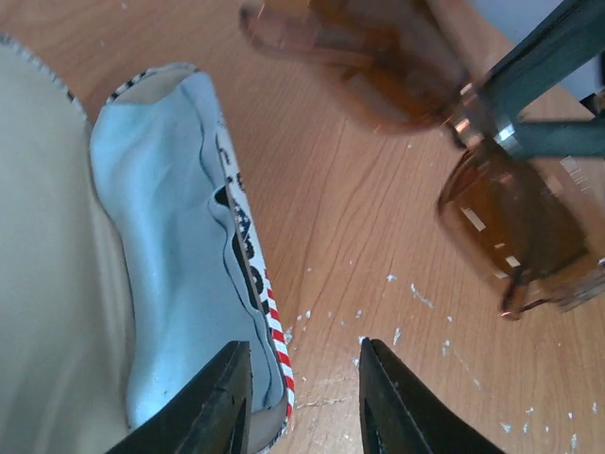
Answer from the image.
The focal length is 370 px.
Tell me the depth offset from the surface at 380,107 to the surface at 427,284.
Roughly 0.126 m farther from the camera.
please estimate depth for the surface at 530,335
The depth is 0.262 m.
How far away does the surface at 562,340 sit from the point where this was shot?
I'd say 0.277 m.
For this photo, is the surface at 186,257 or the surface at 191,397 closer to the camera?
The surface at 191,397 is the nearer one.
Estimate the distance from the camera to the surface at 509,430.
The camera is 0.218 m from the surface at 509,430.
